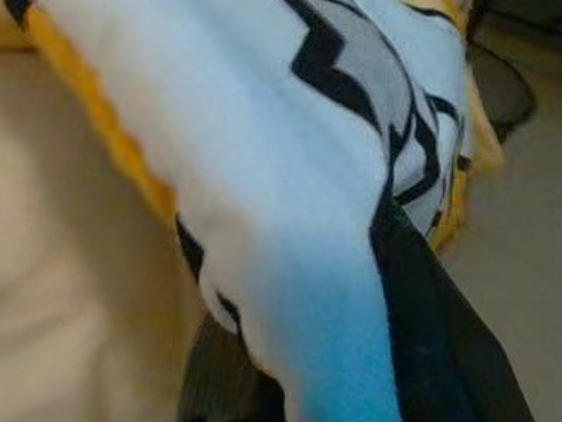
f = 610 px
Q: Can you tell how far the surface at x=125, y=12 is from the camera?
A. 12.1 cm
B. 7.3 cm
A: B.
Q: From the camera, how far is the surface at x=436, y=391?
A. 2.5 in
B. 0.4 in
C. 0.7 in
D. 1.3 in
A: A.
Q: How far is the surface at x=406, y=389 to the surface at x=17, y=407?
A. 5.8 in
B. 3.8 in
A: B.
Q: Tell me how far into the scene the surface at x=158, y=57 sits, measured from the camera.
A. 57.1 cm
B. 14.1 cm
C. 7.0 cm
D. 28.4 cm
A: C.
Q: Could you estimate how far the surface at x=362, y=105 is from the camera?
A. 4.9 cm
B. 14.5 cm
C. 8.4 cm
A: C.
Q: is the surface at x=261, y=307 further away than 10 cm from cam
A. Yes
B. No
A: B.
